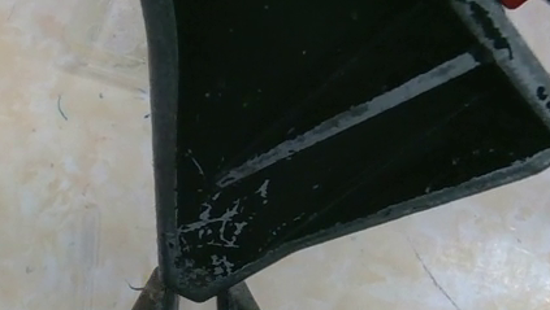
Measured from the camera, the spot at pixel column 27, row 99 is 36 cm away.
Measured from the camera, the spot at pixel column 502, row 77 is 8 cm away.
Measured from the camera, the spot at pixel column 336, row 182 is 10 cm away.
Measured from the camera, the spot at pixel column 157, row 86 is 8 cm away.
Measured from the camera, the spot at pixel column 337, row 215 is 10 cm away.
